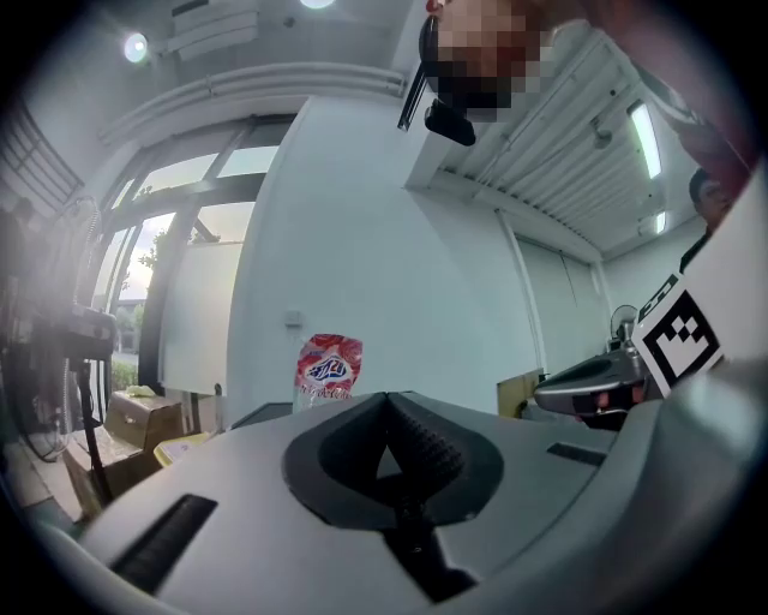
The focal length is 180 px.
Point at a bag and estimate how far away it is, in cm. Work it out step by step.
Location: (328, 366)
Edge pixels: (295, 372), (359, 372)
Size in pixels = 359 − 295 = 64 px
True size ≈ 20.7 cm
Distance = focal length × true size ÷ size in pixels = 180 × 20.7 ÷ 64 = 58.2 cm
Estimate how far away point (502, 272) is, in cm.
163.8
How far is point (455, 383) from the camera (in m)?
1.193
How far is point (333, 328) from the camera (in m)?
1.076
